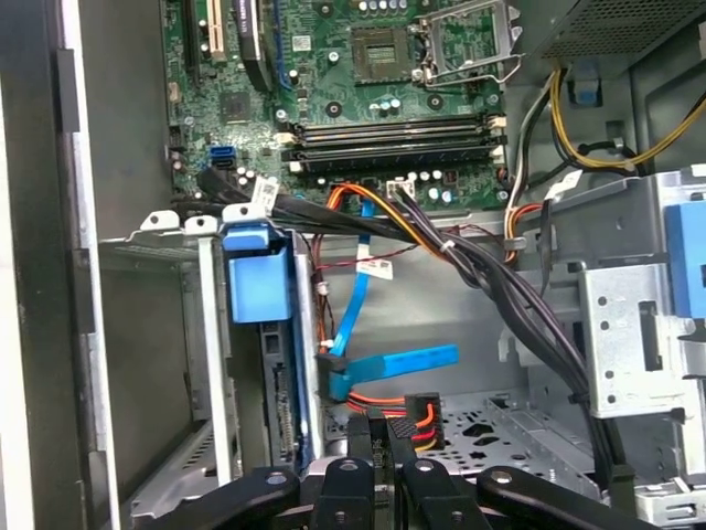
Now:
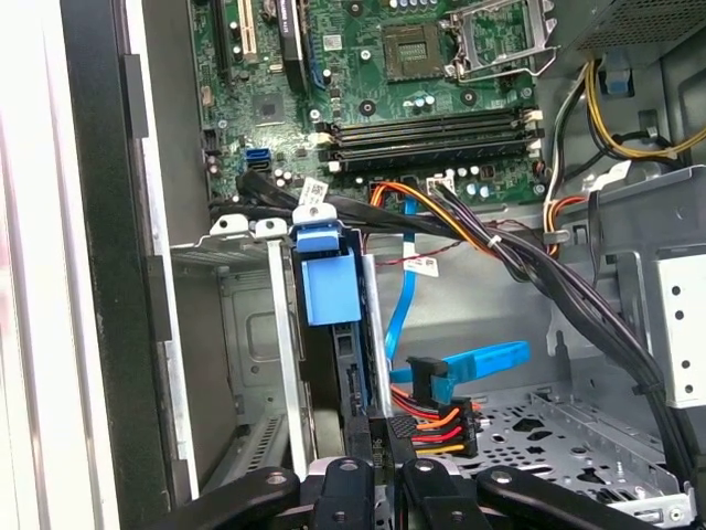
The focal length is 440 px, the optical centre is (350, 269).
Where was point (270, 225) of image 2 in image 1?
[201, 223]
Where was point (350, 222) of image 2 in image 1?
[303, 222]
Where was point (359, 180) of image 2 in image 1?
[321, 181]
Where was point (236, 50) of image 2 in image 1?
[204, 47]
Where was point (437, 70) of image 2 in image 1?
[405, 73]
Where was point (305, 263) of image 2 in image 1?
[232, 261]
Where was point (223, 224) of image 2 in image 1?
[154, 220]
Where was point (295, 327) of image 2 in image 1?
[224, 324]
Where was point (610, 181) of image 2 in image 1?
[562, 190]
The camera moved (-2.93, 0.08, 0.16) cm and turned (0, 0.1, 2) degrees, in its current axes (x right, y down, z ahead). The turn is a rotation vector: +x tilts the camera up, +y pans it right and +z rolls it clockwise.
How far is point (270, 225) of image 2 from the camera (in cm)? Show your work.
Match in image 1: (201, 223)
Lens distortion: small
Without the rotation = (201, 223) rotated by (0, -0.1, -2) degrees = (199, 228)
Parallax in x = 199 - 270 = -71 px
Pixels from centre = 199 - 350 = -151 px
Depth = (focal length · move right - pixels from centre · move ahead) / parallax = (440 · (-2.93) - (-151) · 0.16) / (-71) = (-1289.2 - (-24.16)) / (-71) = -1265.04 / (-71) = 17.8 cm
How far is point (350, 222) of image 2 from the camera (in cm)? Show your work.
Match in image 1: (303, 222)
Lens distortion: small
Without the rotation = (303, 222) rotated by (0, -0.1, -2) degrees = (301, 224)
Parallax in x = 301 - 350 = -49 px
Pixels from centre = 301 - 350 = -49 px
Depth = (focal length · move right - pixels from centre · move ahead) / parallax = (440 · (-2.93) - (-49) · 0.16) / (-49) = (-1289.2 - (-7.84)) / (-49) = -1281.36 / (-49) = 26.2 cm
